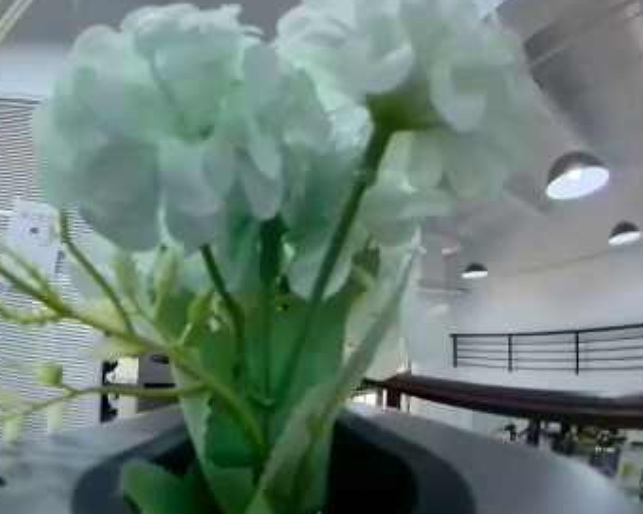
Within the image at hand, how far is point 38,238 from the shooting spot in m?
1.008

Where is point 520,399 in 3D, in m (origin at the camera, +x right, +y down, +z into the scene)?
(0.535, 0.368, 0.650)

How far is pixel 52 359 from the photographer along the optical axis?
100.1cm

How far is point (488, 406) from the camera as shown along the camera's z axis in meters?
0.718

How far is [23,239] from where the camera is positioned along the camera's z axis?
3.178 feet

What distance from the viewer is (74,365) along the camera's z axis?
1050 mm

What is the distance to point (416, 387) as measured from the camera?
94.9 centimetres

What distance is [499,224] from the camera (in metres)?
5.042

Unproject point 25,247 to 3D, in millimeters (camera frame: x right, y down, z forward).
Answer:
(-1439, -50, 968)

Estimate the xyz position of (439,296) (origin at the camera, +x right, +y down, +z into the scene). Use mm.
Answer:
(2317, 772, 5510)

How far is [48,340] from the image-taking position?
1004mm

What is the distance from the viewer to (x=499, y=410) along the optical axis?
688 millimetres
